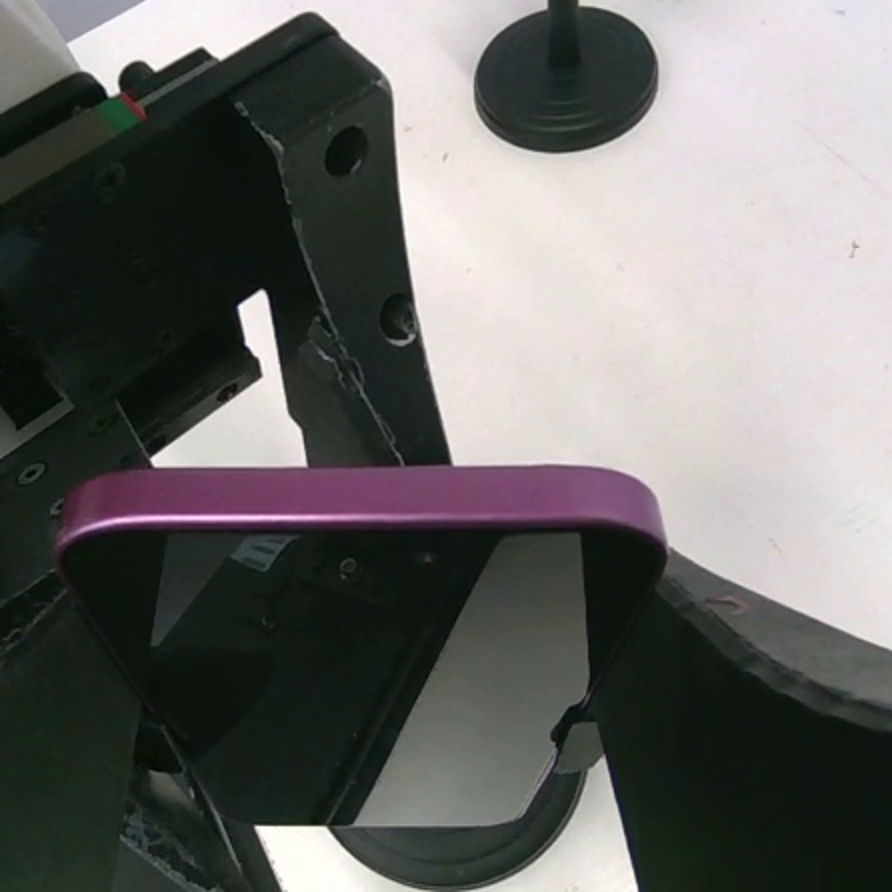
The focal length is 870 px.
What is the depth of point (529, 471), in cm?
8.9
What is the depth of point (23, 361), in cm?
14.5
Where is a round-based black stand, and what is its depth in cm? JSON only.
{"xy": [565, 77], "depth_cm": 52.8}
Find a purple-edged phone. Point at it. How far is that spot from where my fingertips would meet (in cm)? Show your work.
Where the fingertips would meet: pixel (361, 523), depth ≈ 14.9 cm
Purple-edged phone: pixel (365, 621), depth ≈ 10.4 cm
Forward = object depth − fingertip depth = 10.4 − 14.9 = -4.5 cm
Right of the fingertips ≈ 0.1 cm
Down from the fingertips ≈ 0.6 cm
Total distance = √(forward² + right² + down²) = √((-4.5)² + 0.1² + 0.6²) = 4.5 cm
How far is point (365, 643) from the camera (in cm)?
10.9
